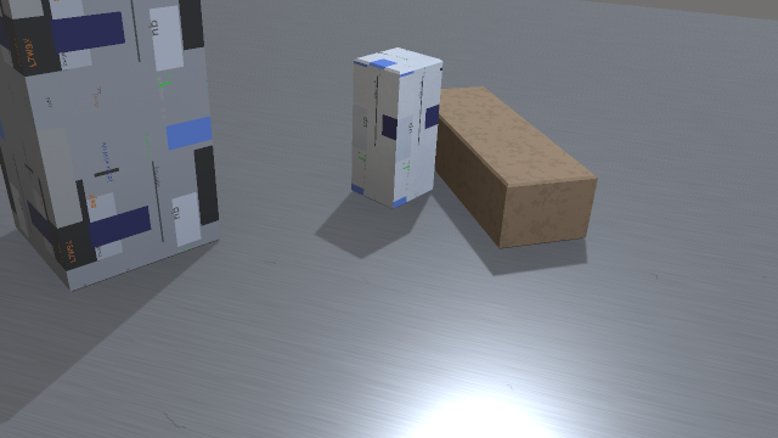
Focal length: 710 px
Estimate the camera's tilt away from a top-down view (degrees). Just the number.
61
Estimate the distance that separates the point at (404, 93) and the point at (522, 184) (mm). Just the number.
50
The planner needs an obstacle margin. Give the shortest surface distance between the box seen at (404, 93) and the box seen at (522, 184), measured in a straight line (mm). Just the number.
7
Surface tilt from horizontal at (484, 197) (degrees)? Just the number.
90
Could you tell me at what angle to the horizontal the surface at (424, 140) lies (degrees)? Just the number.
90
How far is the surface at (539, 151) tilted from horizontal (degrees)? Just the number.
0
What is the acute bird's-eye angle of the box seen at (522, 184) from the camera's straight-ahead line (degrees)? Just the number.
18
